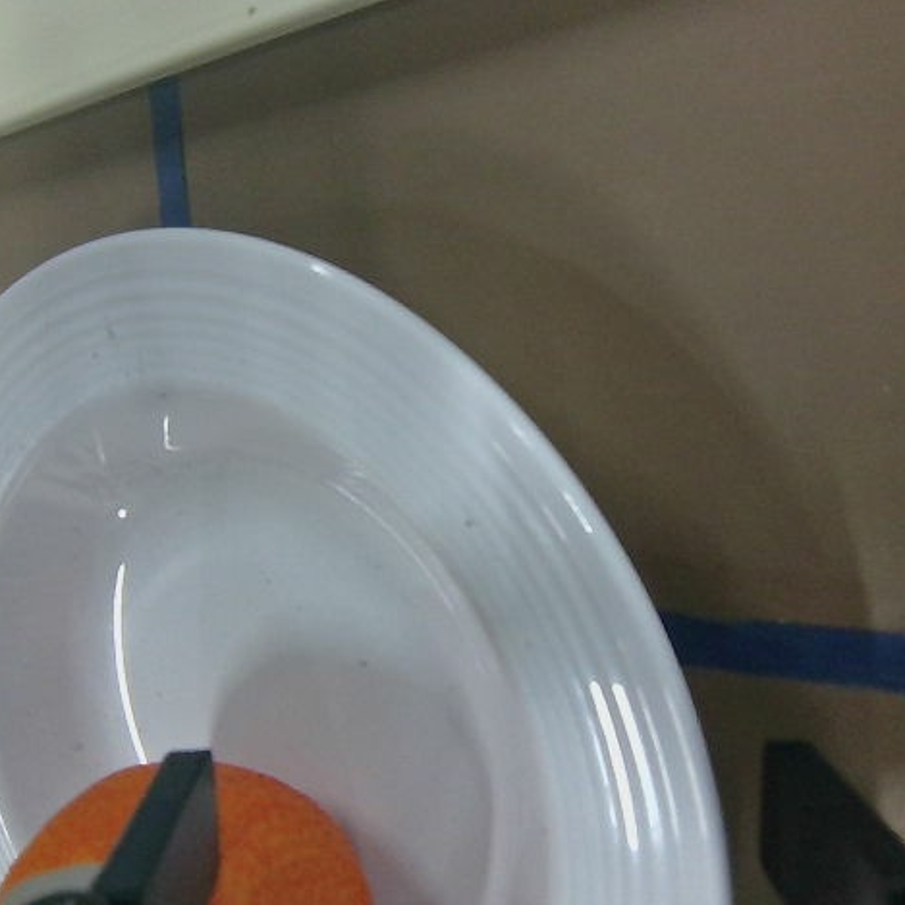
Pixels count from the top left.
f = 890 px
* **sideways alignment to the white plate at 222,508 (cm):** 6 to the left
* **sideways alignment to the orange at 286,855 (cm):** 4 to the left
